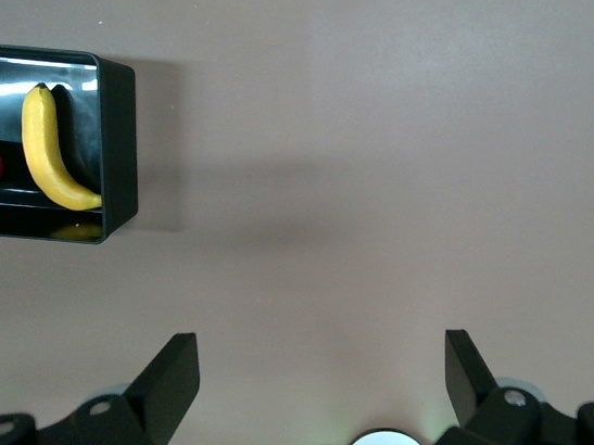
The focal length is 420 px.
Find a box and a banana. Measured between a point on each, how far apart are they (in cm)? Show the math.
Box: at (106, 147), depth ~ 52.1 cm
Banana: at (57, 183), depth ~ 57.8 cm
Difference across the image ~ 11.3 cm
Depth difference = 57.8 - 52.1 = 5.7 cm
Total distance = sqrt(difference across the image**2 + depth difference**2) = sqrt(11.3**2 + 5.7**2) = 12.7 cm
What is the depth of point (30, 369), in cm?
69.6
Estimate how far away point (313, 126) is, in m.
0.601
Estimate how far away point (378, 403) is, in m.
0.690
